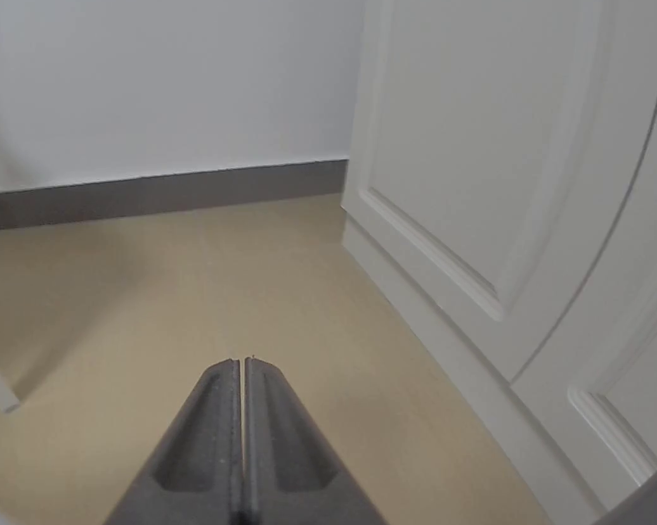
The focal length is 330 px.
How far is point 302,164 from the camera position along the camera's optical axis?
0.746m

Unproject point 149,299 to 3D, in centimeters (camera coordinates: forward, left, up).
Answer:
(45.9, 27.0, -6.7)

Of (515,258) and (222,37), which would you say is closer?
(515,258)

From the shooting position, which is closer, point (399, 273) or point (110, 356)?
point (110, 356)

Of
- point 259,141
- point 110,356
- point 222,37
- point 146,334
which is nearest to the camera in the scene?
point 110,356

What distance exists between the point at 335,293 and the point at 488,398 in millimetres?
271

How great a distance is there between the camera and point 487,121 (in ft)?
0.990

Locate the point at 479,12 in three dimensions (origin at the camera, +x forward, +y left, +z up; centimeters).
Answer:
(25.9, -16.4, 22.9)

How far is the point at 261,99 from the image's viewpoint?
1.990 feet

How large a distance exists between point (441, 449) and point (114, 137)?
2.371ft

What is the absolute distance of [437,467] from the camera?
0.351m

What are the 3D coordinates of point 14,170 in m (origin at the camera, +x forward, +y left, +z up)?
(0.438, 0.619, 0.161)

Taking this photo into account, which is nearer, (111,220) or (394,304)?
(394,304)

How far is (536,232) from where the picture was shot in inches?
11.42

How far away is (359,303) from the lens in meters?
0.543

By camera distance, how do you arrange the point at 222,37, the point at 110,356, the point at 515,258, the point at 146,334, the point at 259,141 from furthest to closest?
1. the point at 259,141
2. the point at 222,37
3. the point at 146,334
4. the point at 110,356
5. the point at 515,258

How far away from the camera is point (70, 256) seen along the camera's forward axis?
486mm

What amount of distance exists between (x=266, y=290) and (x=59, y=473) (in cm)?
37.9

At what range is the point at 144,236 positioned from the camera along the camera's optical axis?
58.3cm

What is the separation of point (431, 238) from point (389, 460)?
261mm

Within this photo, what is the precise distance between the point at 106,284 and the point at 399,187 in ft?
1.582

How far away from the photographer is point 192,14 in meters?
0.445

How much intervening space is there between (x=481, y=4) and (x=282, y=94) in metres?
0.459
